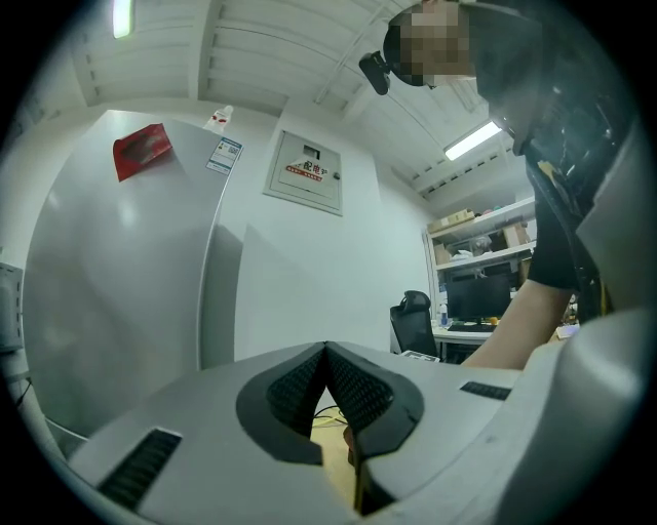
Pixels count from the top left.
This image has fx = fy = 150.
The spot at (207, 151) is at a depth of twenty-nine centimetres.
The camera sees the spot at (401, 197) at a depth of one hundred eighty centimetres.
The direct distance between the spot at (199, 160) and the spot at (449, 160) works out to two hundred sixty-seven centimetres.
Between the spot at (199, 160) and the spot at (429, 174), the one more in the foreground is the spot at (199, 160).
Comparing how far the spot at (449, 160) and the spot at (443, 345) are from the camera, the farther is the spot at (449, 160).
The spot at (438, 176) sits one hundred seventy-seven centimetres from the camera.
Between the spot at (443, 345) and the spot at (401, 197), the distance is one hundred eighty-two centimetres.
